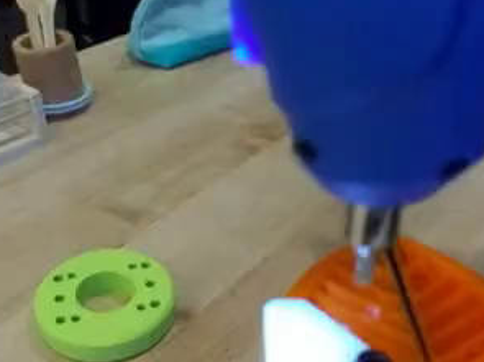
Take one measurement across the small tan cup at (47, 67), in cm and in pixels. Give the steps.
Actual span ≈ 5.5 cm
Edges: (21, 73), (77, 61)
Span in the image = √((77 - 21)² + (73 - 61)²) = 57 px
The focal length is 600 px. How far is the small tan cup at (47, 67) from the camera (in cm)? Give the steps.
Distance = focal length · actual span / span in the image = 600 · 5.5 / 57 = 57.9 cm
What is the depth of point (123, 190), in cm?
50.5
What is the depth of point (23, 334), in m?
0.38
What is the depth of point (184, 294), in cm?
41.1
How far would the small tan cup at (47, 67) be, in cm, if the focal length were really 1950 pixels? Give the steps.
Distance = focal length · actual span / span in the image = 1950 · 5.5 / 57 = 188.2 cm
